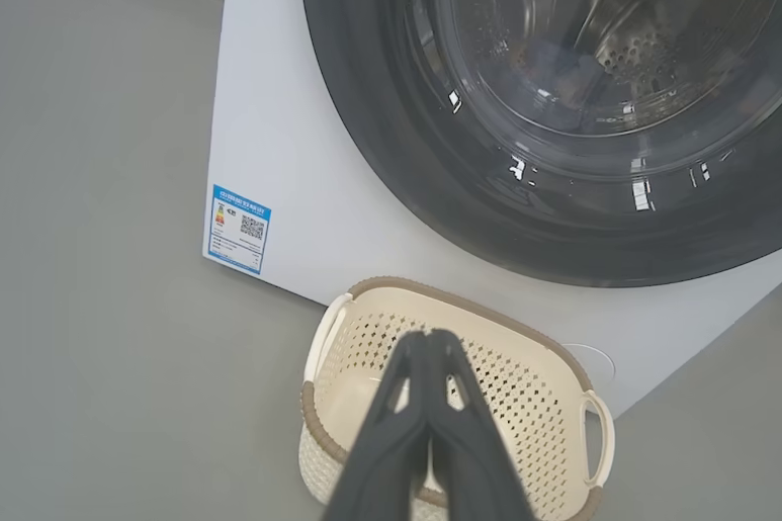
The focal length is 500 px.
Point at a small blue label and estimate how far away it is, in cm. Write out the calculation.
Position in the image: (238, 218)
Edge pixels: (210, 224), (266, 236)
Apparent size = sqrt((266 - 210)^2 + (236 - 224)^2) = 57 px
Real size: about 6.4 cm
Distance = focal length * real size / apparent size = 500 * 6.4 / 57 = 56.1 cm
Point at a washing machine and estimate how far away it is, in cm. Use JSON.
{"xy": [486, 22], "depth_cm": 37.8}
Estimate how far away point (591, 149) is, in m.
0.427
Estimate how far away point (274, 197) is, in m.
0.504
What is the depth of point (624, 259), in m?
0.435
